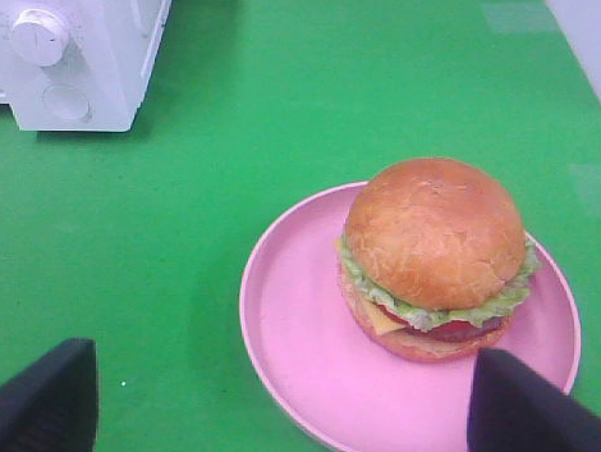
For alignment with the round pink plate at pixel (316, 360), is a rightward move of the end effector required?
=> Yes.
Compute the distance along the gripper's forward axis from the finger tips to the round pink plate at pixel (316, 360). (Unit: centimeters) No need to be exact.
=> The round pink plate at pixel (316, 360) is 23 centimeters ahead.
